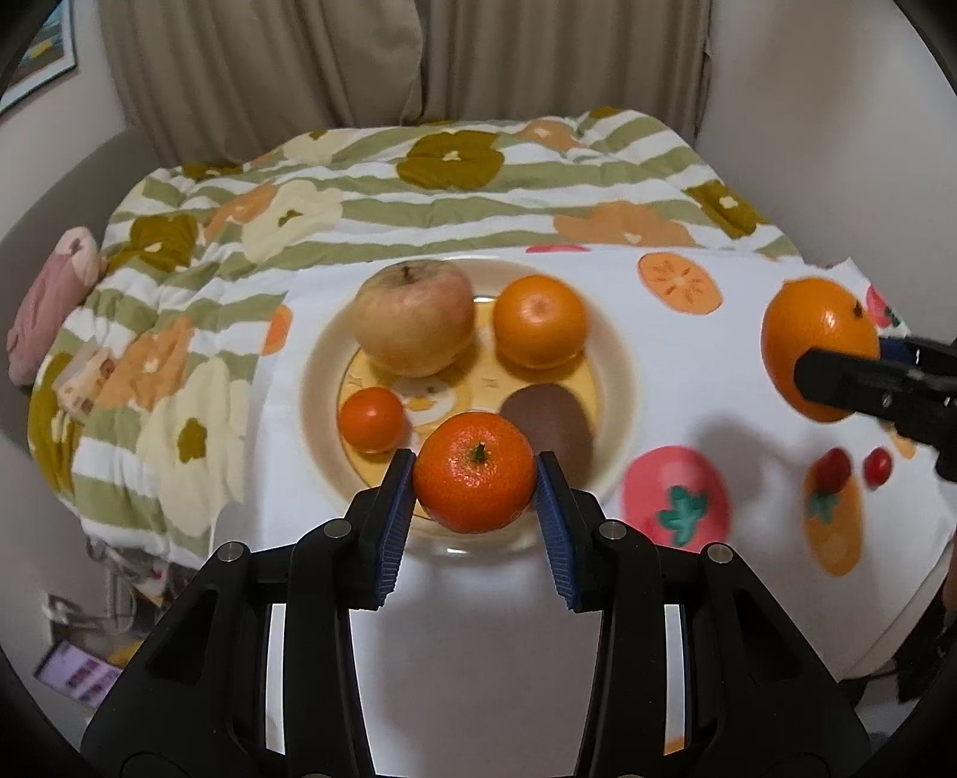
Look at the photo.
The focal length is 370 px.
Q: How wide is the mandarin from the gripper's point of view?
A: 3.7 cm
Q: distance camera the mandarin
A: 10.0 cm
